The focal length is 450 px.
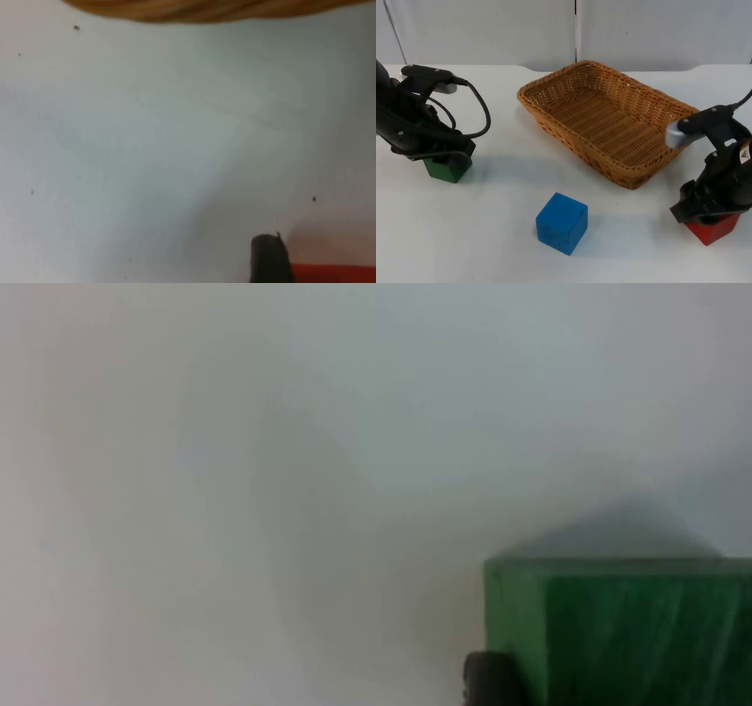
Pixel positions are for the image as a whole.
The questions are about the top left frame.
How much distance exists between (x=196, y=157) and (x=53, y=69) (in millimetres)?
49

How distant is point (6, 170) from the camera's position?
13.5 centimetres

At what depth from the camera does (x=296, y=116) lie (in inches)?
5.17

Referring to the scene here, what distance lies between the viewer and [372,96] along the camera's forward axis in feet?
0.428

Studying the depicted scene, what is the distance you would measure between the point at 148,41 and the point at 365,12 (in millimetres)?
64

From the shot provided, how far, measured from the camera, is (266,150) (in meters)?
0.131

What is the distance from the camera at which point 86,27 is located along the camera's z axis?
0.448ft

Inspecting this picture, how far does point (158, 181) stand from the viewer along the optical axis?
0.435 feet

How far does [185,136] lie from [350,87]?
5.0cm

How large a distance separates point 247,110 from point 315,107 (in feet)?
0.064

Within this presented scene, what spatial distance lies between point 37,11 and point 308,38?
0.264ft

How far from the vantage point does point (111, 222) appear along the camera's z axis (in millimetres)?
133

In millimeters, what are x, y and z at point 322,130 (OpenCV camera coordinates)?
(39, -3, 131)

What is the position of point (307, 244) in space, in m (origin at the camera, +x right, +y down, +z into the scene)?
(0.034, 0.029, 0.129)

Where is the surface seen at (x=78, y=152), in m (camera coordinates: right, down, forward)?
(-0.032, 0.003, 0.134)

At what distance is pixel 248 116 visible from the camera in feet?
0.433

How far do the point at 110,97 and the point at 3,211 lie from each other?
4.5 centimetres

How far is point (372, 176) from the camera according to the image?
0.423 ft
